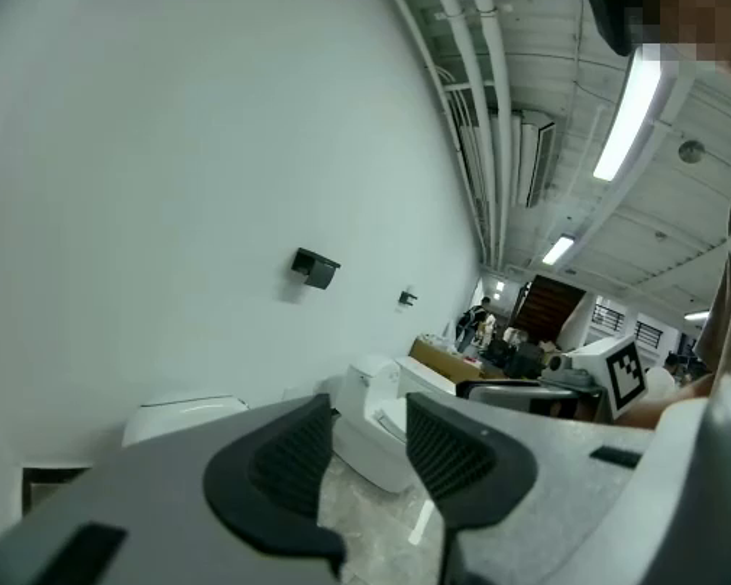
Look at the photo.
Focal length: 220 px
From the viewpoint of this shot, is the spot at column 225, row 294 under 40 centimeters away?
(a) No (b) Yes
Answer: a
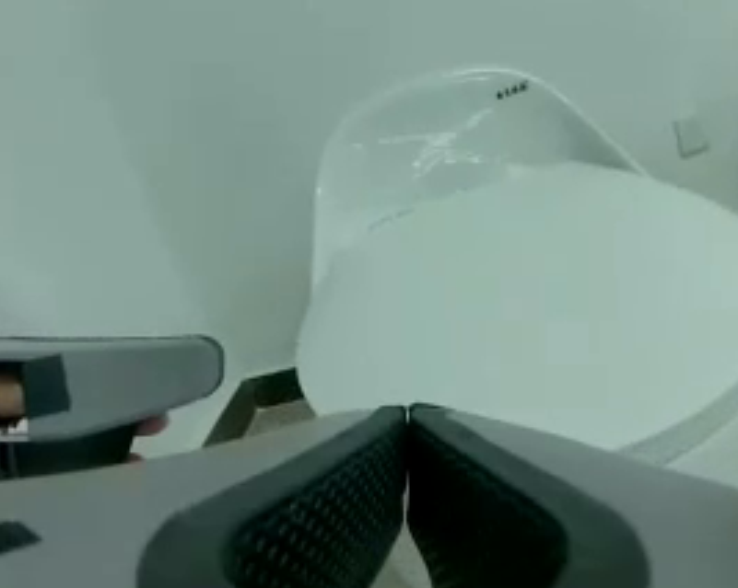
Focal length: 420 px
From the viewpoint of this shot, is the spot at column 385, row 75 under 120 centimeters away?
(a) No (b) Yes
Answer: b
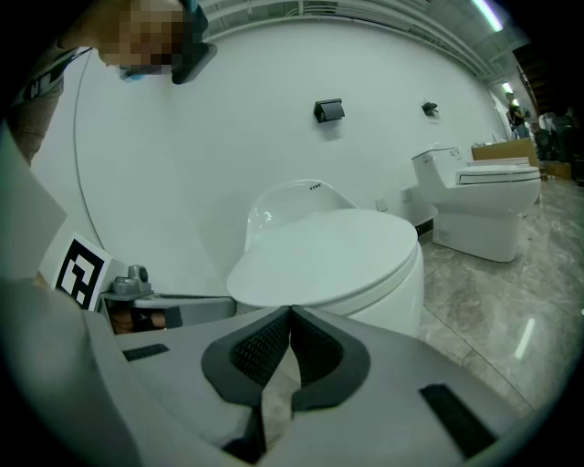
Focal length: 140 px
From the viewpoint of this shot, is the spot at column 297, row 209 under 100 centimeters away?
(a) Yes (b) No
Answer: a
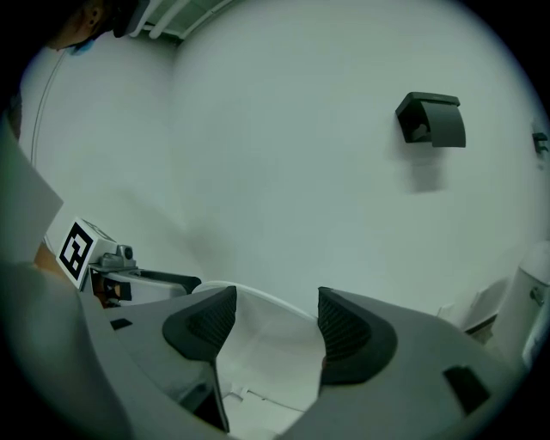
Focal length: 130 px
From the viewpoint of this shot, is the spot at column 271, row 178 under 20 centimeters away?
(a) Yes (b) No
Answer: b
